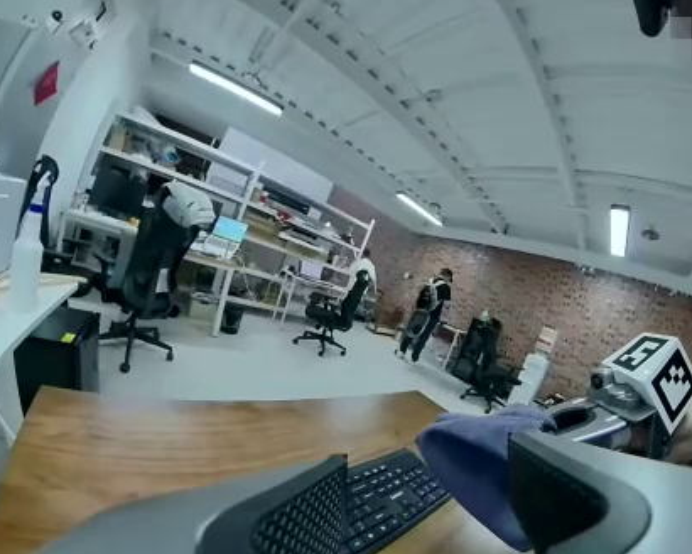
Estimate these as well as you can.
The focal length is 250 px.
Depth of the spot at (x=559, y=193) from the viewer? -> 7.9 ft.
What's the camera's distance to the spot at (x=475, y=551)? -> 0.7 ft.
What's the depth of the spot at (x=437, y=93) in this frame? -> 6.9 ft.
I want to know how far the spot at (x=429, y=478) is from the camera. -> 1.2 ft.
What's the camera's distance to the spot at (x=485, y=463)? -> 0.5 ft.
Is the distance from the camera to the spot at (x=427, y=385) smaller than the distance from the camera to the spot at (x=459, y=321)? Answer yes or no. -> Yes.
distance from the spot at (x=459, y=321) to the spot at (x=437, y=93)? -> 11.7 ft.
